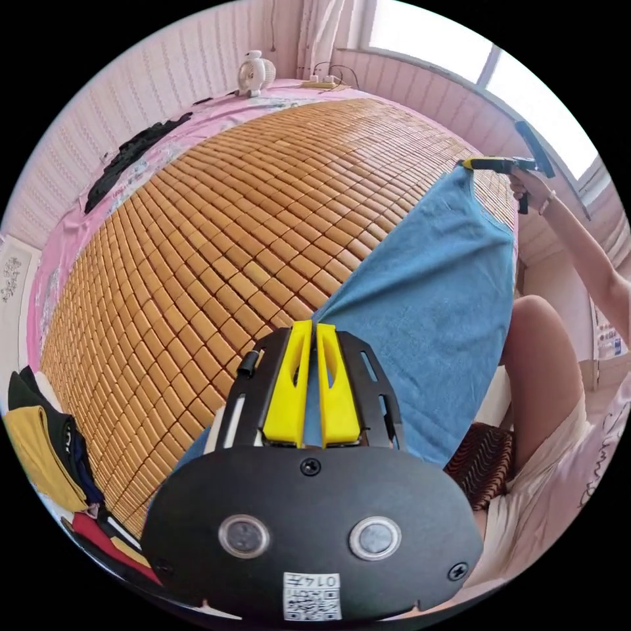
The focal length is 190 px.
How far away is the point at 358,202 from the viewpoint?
0.280m

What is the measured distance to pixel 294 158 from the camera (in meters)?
0.302

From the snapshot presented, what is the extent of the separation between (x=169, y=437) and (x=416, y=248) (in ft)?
1.463

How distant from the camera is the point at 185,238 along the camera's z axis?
241 mm

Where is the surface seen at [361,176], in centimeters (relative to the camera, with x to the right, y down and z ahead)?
(8.8, -29.4, 30.0)

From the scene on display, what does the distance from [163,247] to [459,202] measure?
59.7 cm

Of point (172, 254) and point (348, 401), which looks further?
point (172, 254)

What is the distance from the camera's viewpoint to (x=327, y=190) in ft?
0.931

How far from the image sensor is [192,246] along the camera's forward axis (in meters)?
0.238

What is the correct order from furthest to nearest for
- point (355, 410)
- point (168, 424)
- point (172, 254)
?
point (172, 254)
point (168, 424)
point (355, 410)

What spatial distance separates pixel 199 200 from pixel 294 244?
22.4 cm

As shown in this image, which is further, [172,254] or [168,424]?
[172,254]

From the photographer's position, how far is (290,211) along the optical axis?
26.8cm

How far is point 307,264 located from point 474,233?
1.128 ft

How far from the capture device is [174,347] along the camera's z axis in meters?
0.201

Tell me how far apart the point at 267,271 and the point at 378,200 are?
0.234 meters

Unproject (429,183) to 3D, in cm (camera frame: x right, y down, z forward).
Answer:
(25.9, -32.3, 31.3)

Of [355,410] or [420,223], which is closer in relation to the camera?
[355,410]

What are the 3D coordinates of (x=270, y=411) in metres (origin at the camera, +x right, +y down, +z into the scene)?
(-0.019, 0.035, 0.068)

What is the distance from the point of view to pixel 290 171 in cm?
29.2

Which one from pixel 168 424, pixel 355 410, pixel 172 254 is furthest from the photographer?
pixel 172 254

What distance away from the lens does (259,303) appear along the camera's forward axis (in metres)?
0.224

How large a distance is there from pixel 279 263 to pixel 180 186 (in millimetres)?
330
